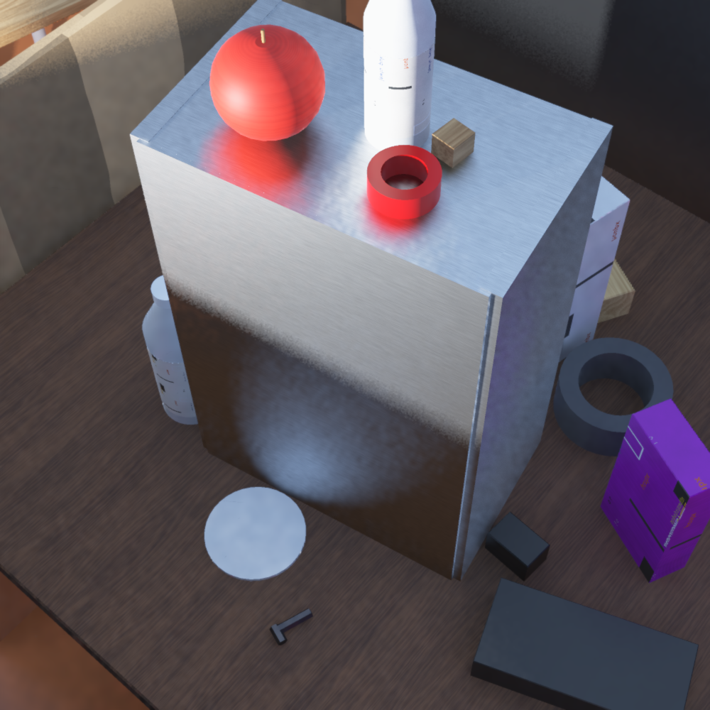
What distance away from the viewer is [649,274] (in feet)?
4.381

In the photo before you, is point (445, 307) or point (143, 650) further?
point (143, 650)

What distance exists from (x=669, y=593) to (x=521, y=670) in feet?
0.584

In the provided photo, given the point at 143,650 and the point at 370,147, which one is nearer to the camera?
the point at 370,147

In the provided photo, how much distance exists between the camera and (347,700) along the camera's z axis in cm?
106.4

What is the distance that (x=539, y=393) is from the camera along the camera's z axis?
1074mm

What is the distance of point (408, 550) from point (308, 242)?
41.3 centimetres

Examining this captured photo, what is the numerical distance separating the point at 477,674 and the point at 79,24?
30.02 inches

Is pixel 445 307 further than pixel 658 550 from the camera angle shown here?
No

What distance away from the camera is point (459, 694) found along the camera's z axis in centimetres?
106.6

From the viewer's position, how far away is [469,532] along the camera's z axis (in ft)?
3.449

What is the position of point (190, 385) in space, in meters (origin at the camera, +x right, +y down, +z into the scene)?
(-0.156, 0.029, 1.118)

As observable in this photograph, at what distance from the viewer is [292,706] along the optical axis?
1.061m

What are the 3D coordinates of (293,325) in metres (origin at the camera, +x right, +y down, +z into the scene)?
(-0.048, -0.023, 0.921)

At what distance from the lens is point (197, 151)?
83.7cm

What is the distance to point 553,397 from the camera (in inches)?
48.98

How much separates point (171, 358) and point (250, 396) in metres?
0.114
